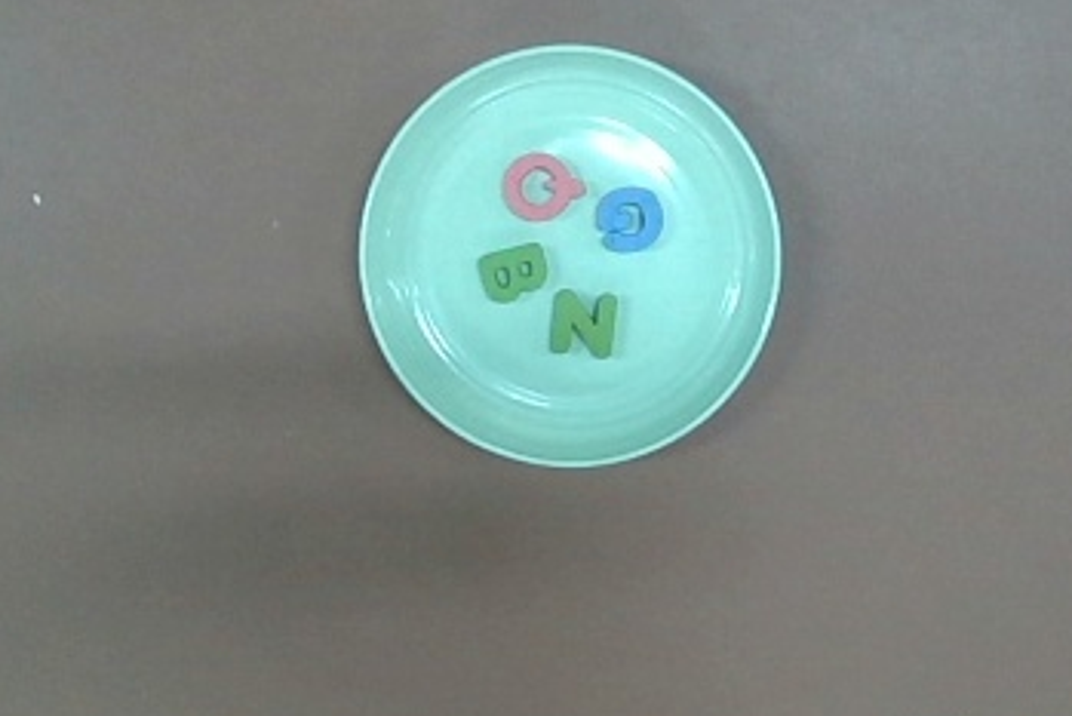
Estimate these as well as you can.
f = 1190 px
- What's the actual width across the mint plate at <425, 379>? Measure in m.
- 0.20 meters
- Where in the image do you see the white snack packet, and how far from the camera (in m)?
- No white snack packet visible
